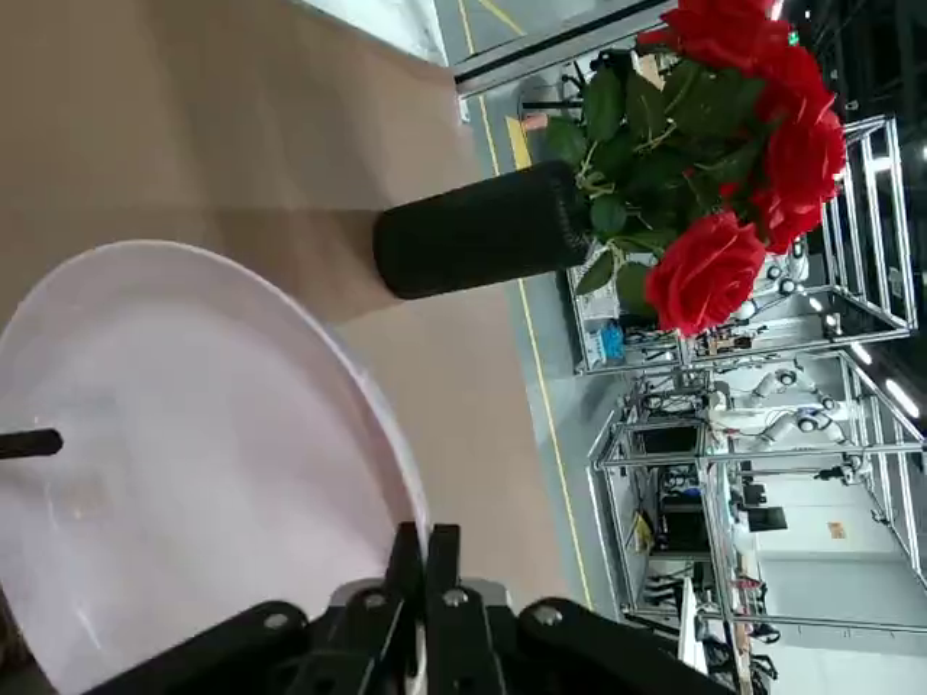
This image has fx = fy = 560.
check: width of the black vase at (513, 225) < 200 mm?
Yes.
